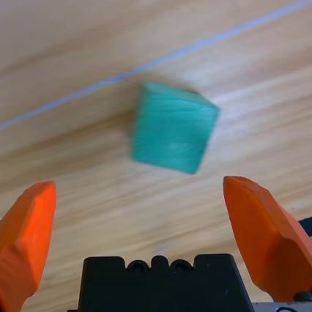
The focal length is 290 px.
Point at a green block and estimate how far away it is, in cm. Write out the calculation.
Pixel: (173, 127)
Edges: (134, 119), (209, 137)
Span in the image = √((209 - 134)² + (137 - 119)²) = 77 px
Physical span ≈ 4.5 cm
Depth = focal length × physical span / span in the image = 290 × 4.5 / 77 = 16.9 cm
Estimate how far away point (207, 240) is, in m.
0.248
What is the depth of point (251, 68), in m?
0.191
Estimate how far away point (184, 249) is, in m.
0.251
